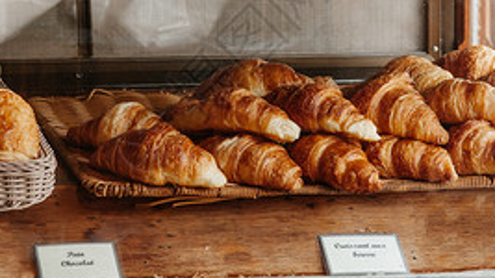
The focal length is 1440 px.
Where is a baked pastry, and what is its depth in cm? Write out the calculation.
Location: (232, 115)
Opposite edges: (169, 110), (299, 126)
Span in pixels = √((299 - 169)² + (126 - 110)²) = 131 px
Actual span ≈ 14.9 cm
Distance = focal length · actual span / span in pixels = 1440 · 14.9 / 131 = 163.8 cm
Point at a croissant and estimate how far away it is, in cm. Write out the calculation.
Location: (158, 158)
Opposite edges: (97, 149), (221, 171)
Span in pixels = √((221 - 97)² + (171 - 149)²) = 126 px
Actual span ≈ 13.9 cm
Distance = focal length · actual span / span in pixels = 1440 · 13.9 / 126 = 158.9 cm
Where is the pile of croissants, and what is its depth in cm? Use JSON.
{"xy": [319, 128], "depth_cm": 164.5}
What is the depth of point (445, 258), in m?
1.507
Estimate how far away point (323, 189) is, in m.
1.610
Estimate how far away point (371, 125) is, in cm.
164.0
